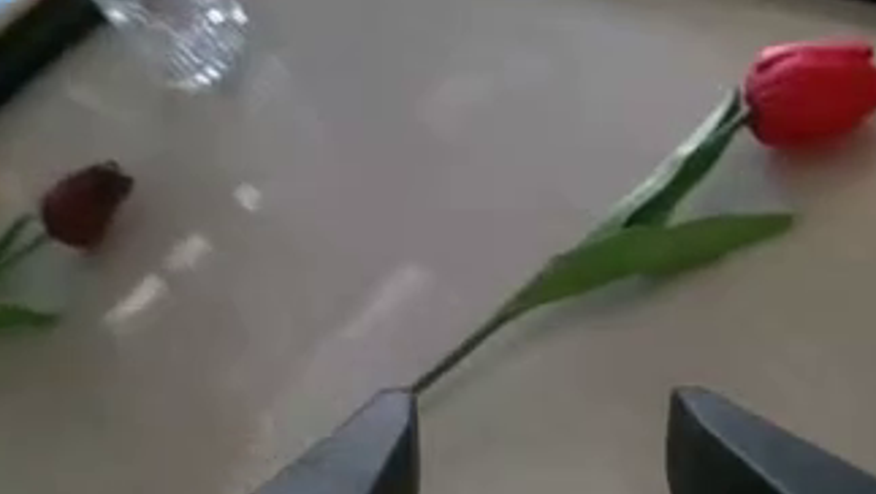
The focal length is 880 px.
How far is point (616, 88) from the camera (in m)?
0.364
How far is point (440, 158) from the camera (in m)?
0.377
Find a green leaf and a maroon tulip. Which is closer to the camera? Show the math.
Green leaf: at (644, 251), depth ≈ 29.0 cm
Maroon tulip: at (77, 204), depth ≈ 42.3 cm
Depths: 29.0 < 42.3
Closer: green leaf
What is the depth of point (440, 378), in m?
0.304
